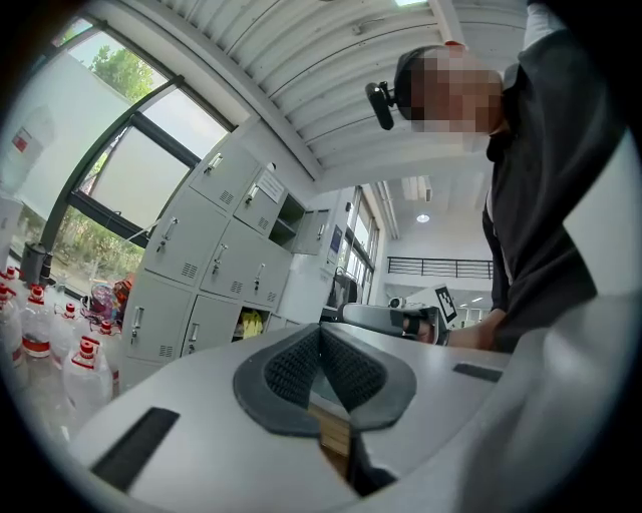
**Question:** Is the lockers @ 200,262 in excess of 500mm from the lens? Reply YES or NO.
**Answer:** YES

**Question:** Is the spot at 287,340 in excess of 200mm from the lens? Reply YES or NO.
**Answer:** NO

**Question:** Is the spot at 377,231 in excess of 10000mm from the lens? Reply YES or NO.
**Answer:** NO

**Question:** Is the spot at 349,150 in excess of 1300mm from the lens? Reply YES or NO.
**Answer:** YES

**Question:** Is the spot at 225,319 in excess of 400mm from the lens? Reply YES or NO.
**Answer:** YES

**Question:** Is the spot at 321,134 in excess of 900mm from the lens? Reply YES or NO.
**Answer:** YES

